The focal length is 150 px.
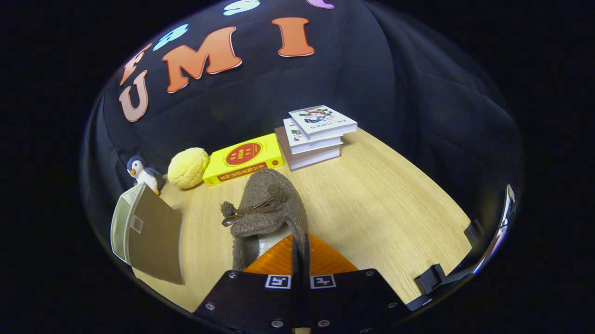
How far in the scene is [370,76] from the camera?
0.549 meters

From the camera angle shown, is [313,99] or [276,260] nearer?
[276,260]

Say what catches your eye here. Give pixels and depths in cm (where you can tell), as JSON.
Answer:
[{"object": "yellow book", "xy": [244, 160], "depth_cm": 44.3}, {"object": "brown fuzzy shoe", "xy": [269, 204], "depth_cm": 15.4}, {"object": "yellow bun-shaped toy", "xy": [188, 168], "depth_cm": 38.0}, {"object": "wooden table", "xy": [381, 208], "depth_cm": 27.8}, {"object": "small penguin toy", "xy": [143, 174]}, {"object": "storage box", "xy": [148, 234]}]

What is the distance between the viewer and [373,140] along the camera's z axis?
1.648ft

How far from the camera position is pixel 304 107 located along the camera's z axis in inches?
25.15

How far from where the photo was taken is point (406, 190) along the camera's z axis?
30.3 centimetres

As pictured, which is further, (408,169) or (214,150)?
(214,150)

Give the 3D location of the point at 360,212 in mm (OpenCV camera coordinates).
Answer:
(117, 91, 281)

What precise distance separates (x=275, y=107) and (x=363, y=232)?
2.047 ft

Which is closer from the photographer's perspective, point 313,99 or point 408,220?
point 408,220

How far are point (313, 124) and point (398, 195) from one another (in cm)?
32.6

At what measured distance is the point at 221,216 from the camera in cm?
32.4

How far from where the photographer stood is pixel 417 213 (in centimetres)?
24.3

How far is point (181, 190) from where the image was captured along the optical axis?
43.1cm

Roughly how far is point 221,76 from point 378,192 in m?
0.722

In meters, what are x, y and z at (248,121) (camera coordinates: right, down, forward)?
(-0.236, -0.263, 0.611)

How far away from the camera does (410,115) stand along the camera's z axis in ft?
1.910

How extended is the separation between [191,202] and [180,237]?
0.473ft
